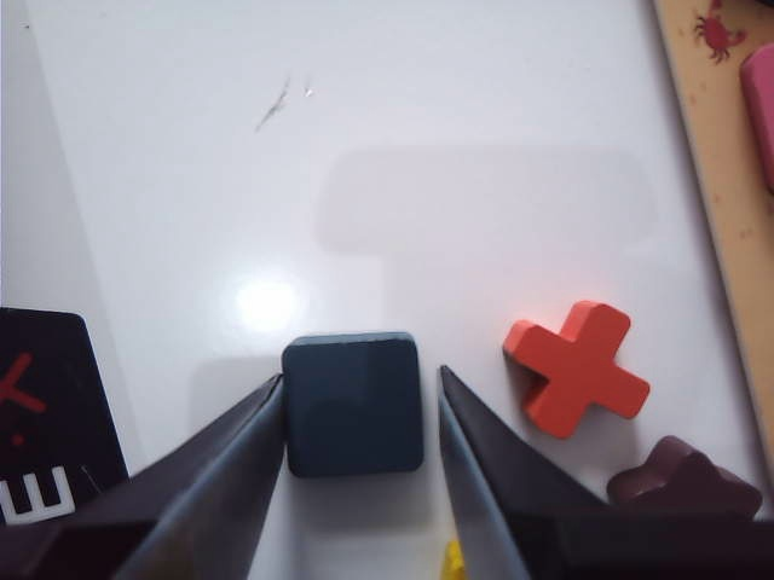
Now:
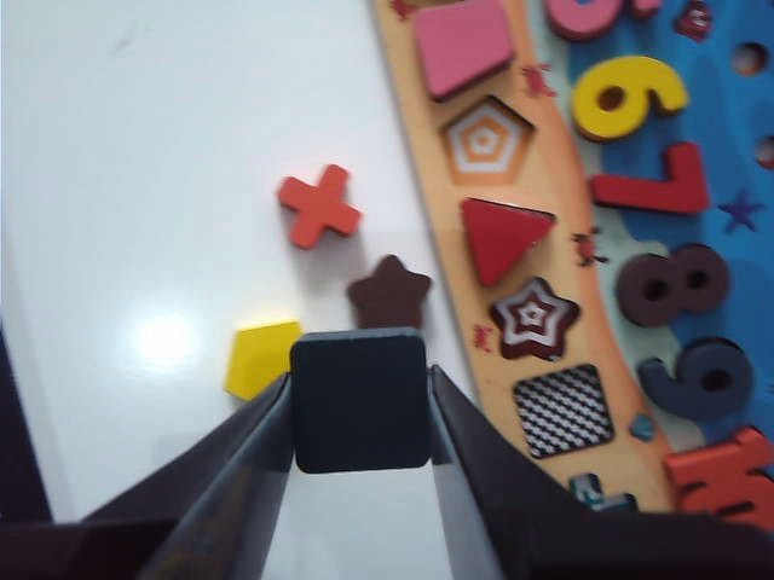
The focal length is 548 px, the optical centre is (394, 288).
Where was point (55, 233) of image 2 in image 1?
[189, 399]
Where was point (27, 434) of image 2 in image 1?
out of view
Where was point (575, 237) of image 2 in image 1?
out of view
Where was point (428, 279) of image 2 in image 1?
[752, 494]
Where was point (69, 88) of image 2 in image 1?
[209, 185]
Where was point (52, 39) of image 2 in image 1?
[183, 108]
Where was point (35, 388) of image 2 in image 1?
out of view
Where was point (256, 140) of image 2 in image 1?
[478, 258]
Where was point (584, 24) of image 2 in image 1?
out of view
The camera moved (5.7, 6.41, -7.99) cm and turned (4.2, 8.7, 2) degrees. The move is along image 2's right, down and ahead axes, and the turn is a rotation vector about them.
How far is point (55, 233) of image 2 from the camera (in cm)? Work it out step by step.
Same point in image 1: (189, 399)
Lens distortion: small
Without the rotation = (189, 399) rotated by (-4.2, -8.7, -2) degrees = (88, 461)
Parallax in y = 461 - 233 = 228 px
Pixels from centre = 461 - 288 = 173 px
Depth = (focal length · move down - pixels from centre · move ahead) / parallax = (548 · 6.41 - 173 · (-7.99)) / 228 = (3512.68 - (-1382.27)) / 228 = 4894.95 / 228 = 21.5 cm
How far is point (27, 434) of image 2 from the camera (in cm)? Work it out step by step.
Same point in image 1: out of view, so can't triangulate
Estimated depth ≈ 21.3 cm
